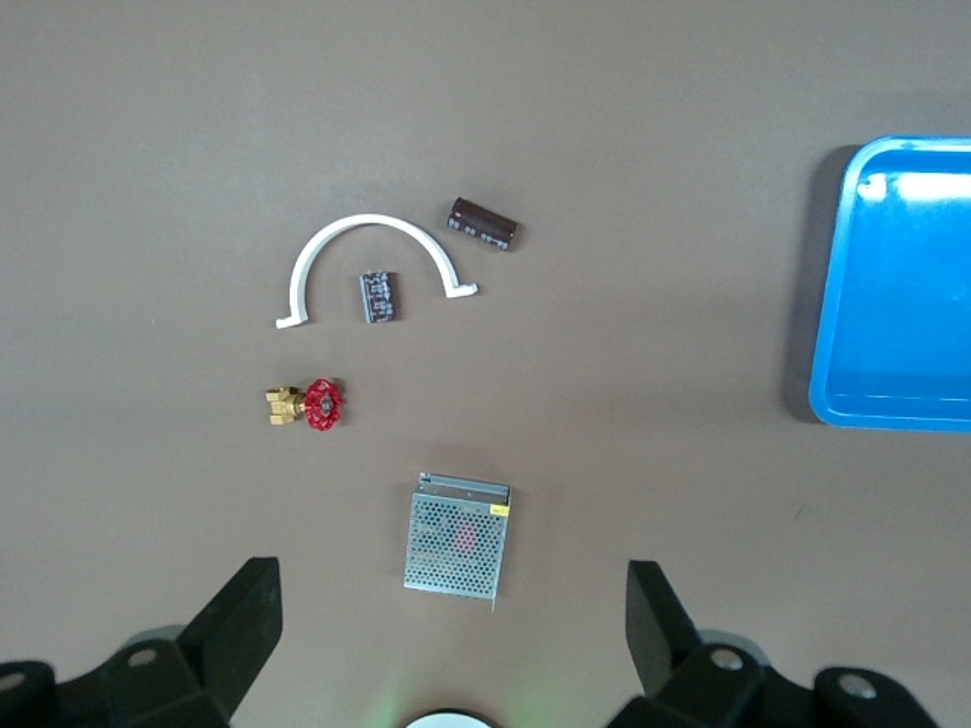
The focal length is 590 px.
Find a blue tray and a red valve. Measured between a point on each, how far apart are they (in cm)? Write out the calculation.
Blue tray: pixel (891, 367), depth ≈ 57.1 cm
Red valve: pixel (322, 402), depth ≈ 58.4 cm
Offset across the image ≈ 56.1 cm
Depth offset = 58.4 − 57.1 = 1.3 cm
Distance = √(offset across the image² + depth offset²) = √(56.1² + 1.3²) = 56.1 cm
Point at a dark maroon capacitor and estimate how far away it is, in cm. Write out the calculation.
Pixel: (471, 219)
Edge pixels: (451, 210), (512, 237)
Size in the image = √((512 − 451)² + (237 − 210)²) = 67 px
True size ≈ 6.2 cm
Distance from the camera = focal length × true size ÷ size in the image = 590 × 6.2 ÷ 67 = 54.6 cm
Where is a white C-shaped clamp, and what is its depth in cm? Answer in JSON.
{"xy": [457, 288], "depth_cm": 55.9}
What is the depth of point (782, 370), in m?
0.582
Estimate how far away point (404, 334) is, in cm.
59.7
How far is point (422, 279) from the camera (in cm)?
58.3
